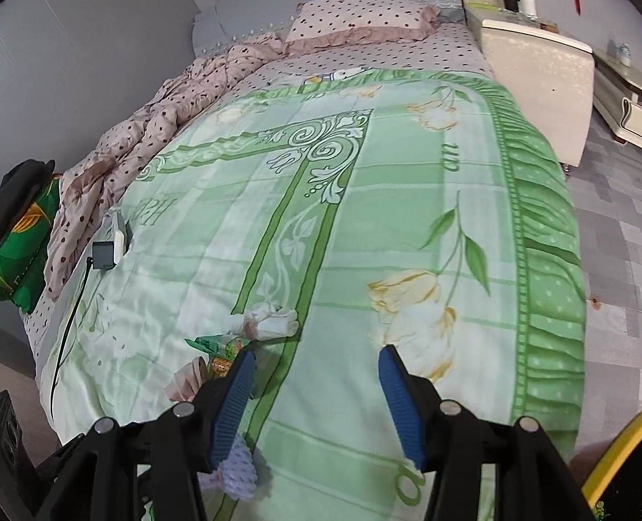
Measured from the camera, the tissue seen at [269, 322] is 0.279 meters away.
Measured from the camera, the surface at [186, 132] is 0.731 meters away.
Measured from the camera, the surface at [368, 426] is 0.196 meters away.
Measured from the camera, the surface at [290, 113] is 0.605 meters away.
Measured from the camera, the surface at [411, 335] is 0.231 meters away.
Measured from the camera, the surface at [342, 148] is 0.437 meters away.
